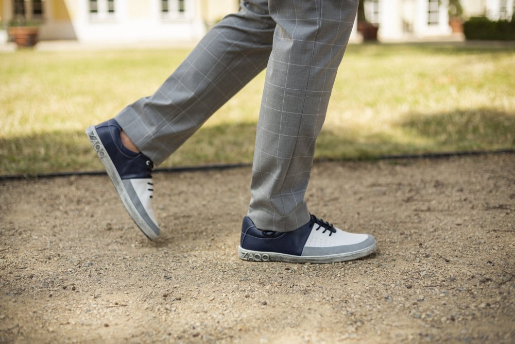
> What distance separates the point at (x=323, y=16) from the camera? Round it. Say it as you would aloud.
One hundred sixty-one centimetres
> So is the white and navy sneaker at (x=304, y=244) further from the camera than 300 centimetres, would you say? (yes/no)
No
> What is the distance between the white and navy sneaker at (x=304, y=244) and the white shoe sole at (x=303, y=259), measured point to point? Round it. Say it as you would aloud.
Four centimetres
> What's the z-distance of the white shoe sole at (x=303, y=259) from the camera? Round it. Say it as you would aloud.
One hundred seventy-nine centimetres
